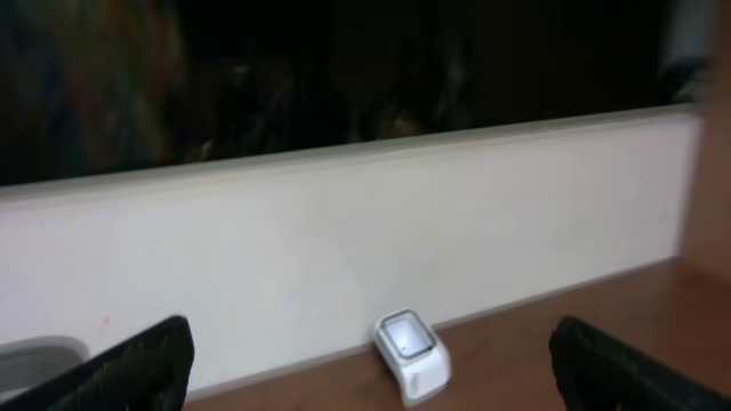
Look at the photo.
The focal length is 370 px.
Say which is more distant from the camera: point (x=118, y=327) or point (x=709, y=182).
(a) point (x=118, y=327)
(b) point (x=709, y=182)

(b) point (x=709, y=182)

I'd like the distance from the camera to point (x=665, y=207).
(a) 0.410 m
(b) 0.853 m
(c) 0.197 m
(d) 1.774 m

(b) 0.853 m

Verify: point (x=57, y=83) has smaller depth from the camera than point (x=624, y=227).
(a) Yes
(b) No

(a) Yes

